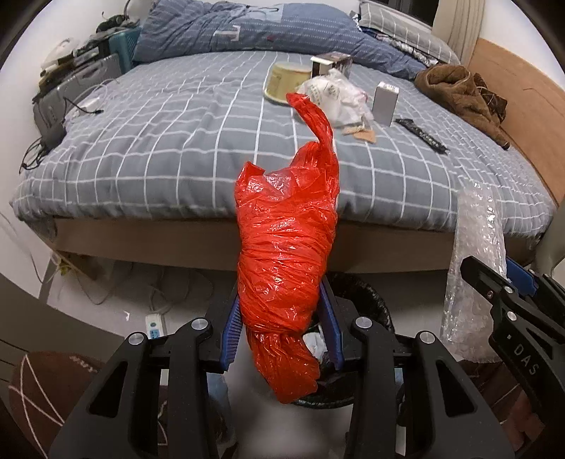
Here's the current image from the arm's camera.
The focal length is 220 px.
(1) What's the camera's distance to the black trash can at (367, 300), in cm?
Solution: Roughly 42.5 cm.
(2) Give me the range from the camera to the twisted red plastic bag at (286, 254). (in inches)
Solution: 3.8 in, roughly.
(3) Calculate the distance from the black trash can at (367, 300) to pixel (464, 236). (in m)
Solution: The distance is about 0.334 m.
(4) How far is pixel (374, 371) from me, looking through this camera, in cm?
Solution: Approximately 5.1 cm.
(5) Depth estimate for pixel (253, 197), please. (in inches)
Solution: Close to 4.6 in.
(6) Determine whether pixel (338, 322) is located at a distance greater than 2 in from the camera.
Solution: yes
